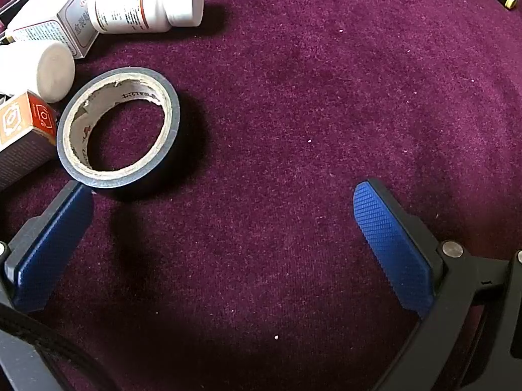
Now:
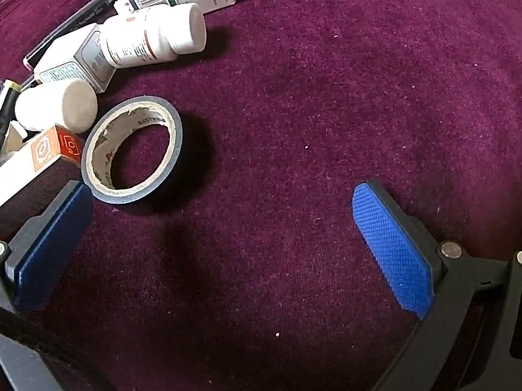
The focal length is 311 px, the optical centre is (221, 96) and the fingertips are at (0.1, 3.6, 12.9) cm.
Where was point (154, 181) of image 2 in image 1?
[144, 165]
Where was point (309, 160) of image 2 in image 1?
[311, 155]
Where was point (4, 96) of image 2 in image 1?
out of view
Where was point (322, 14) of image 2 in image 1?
[326, 6]
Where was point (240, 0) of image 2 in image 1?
out of view
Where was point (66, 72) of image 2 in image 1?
[44, 32]
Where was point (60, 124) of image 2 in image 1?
[33, 91]
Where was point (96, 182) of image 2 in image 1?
[74, 160]
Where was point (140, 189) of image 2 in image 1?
[127, 173]
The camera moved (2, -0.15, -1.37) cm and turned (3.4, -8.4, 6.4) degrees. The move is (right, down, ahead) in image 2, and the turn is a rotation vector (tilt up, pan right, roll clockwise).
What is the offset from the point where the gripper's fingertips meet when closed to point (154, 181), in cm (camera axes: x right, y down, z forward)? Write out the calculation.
Match in image 1: (144, 165)
Lens distortion: small
Corrected for the turn = (144, 165) rotated by (-3.4, 8.4, -6.4) degrees = (199, 188)
Shift in x = 199 - 154 = 45 px
Pixels from centre = 199 - 221 = -22 px
Depth = (focal length * move right - pixels from centre * move ahead) / shift = (311 * 2 - (-22) * (-1.37)) / 45 = (622 - 30.14) / 45 = 591.86 / 45 = 13.2 cm
Right of the camera: about -3.0 cm
Down from the camera: about 3.7 cm
Offset = (right, down, depth) - fingertips = (-3.0, 3.7, 13.2) - (0.1, 3.6, 12.9) = (-3.1, 0.1, 0.3) cm
Is that point where the fingertips would close? maybe
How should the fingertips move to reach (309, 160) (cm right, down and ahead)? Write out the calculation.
Match in image 1: (311, 155)
Lens distortion: small
Corrected for the turn = (311, 155) rotated by (-3.4, 8.4, -6.4) degrees = (372, 164)
Shift in x = 372 - 309 = 63 px
Pixels from centre = 372 - 221 = 151 px
Depth = (focal length * move right - pixels from centre * move ahead) / shift = (311 * 2 - 151 * (-1.37)) / 63 = (622 - (-206.87)) / 63 = 828.87 / 63 = 13.2 cm
Right of the camera: about 3.9 cm
Down from the camera: about 2.8 cm
Offset = (right, down, depth) - fingertips = (3.9, 2.8, 13.2) - (0.1, 3.6, 12.9) = (3.8, -0.8, 0.3) cm
Is that point where the fingertips would close? maybe
